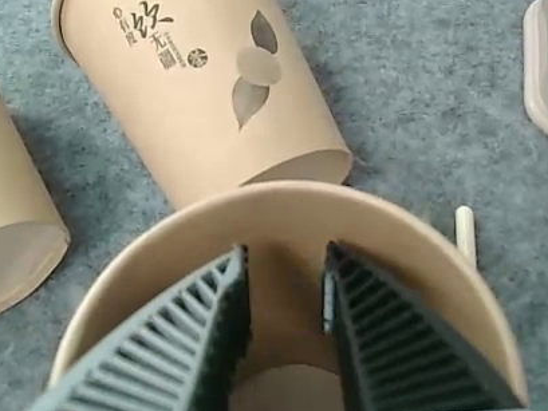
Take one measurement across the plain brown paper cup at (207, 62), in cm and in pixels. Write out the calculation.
Real span ≈ 6.0 cm
Edges: (110, 108), (290, 25)
Span in pixels = √((290 - 110)² + (108 - 25)²) = 198 px
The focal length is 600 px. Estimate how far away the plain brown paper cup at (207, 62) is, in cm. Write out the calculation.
Distance = focal length × real span / span in pixels = 600 × 6.0 / 198 = 18.2 cm
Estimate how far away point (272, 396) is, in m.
0.170
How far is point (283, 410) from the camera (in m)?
0.169
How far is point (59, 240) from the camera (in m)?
0.187
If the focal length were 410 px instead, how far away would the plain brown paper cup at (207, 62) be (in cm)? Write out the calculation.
Distance = focal length × real span / span in pixels = 410 × 6.0 / 198 = 12.4 cm
